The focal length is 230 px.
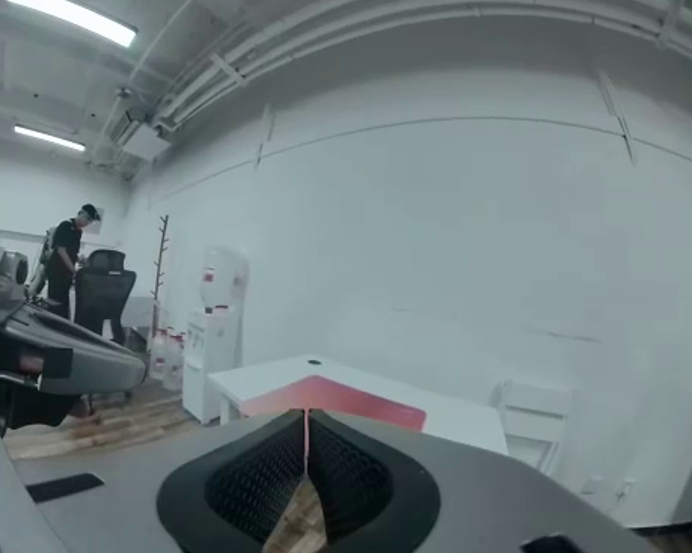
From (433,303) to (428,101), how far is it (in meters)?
1.202

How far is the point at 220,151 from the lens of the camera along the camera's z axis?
2058 mm

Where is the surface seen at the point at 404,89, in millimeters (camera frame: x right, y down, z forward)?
(415, -1222, 1276)

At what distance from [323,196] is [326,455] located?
1.461 m

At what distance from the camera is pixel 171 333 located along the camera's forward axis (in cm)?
180.5

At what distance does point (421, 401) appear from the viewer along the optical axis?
0.750 meters

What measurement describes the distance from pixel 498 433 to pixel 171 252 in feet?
10.391

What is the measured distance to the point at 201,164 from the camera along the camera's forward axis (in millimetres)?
2212

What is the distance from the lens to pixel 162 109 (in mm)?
1823

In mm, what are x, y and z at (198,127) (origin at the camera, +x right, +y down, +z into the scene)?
(-1969, -2139, 2472)

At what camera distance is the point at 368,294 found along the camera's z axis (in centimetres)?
120.6

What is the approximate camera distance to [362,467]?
0.065m

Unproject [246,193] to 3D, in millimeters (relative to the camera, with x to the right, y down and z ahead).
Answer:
(-817, -712, 1746)

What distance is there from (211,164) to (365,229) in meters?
1.993

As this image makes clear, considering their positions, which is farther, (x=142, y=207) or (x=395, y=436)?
(x=142, y=207)

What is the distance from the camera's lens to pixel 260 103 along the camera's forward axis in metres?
1.903

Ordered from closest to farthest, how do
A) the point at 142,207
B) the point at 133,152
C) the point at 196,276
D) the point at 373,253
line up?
the point at 373,253 → the point at 196,276 → the point at 133,152 → the point at 142,207

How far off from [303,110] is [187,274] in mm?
1904

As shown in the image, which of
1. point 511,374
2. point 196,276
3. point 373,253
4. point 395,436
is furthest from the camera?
point 196,276

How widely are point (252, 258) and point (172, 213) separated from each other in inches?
71.24

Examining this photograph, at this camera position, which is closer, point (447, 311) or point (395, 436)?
point (395, 436)

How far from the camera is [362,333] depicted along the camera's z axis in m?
1.186

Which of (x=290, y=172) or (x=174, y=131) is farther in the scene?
(x=174, y=131)
